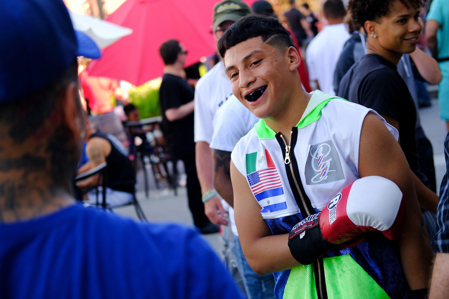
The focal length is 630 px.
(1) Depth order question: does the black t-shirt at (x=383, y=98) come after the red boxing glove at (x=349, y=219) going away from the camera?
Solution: yes
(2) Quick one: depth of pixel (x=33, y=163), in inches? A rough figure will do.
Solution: Roughly 46 inches from the viewpoint.
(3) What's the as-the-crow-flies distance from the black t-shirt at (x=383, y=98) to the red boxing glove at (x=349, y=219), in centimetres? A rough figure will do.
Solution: It's about 60 centimetres.
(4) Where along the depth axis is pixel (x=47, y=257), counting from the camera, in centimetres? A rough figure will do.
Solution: The depth is 115 centimetres.
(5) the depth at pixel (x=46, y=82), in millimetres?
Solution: It's about 1159 millimetres away.
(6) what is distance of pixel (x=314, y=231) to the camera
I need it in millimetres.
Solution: Estimated at 1617 millimetres.
